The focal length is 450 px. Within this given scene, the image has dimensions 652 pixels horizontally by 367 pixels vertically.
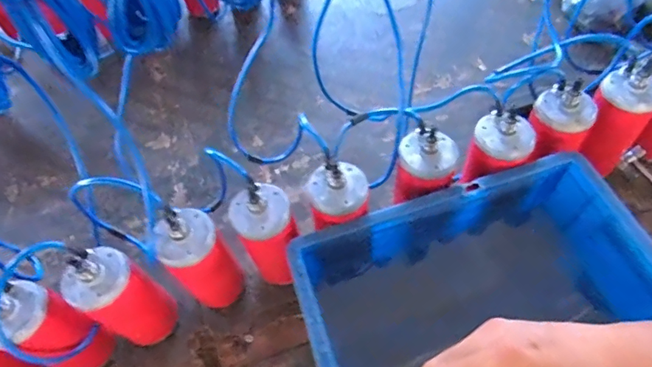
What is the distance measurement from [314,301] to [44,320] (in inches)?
12.05

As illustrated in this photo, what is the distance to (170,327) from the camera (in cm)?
62.8

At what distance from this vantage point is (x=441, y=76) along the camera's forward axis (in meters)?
0.885

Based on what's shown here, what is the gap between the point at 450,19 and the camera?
948 millimetres

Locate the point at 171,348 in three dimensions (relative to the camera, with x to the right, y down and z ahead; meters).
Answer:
(-0.215, 0.229, 0.627)

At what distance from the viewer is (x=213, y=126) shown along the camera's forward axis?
0.827 meters

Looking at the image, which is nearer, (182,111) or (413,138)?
(413,138)

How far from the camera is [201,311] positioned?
0.663 metres

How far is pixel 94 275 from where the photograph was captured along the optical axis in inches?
20.06

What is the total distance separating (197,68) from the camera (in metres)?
0.911

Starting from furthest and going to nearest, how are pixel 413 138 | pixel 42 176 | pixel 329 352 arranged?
pixel 42 176 → pixel 413 138 → pixel 329 352

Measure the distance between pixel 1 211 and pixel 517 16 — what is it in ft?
3.498

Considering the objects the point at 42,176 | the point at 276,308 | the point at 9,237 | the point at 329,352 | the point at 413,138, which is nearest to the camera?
the point at 329,352

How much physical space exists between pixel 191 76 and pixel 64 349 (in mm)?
551

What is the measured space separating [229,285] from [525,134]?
45.3cm

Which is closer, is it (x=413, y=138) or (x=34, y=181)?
(x=413, y=138)

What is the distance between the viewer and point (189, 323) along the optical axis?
0.650 metres

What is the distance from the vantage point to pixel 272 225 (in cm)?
53.9

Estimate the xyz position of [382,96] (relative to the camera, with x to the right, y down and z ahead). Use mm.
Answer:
(110, -169, 879)

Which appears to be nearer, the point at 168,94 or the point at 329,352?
the point at 329,352

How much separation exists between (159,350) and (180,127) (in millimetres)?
393

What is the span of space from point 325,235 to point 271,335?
0.629 feet

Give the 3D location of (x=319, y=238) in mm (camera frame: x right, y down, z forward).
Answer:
(-8, 68, 559)
